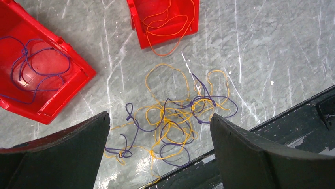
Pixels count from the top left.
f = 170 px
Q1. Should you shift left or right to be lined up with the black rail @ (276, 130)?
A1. Right.

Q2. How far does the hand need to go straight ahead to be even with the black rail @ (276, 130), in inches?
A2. 4.1 in.

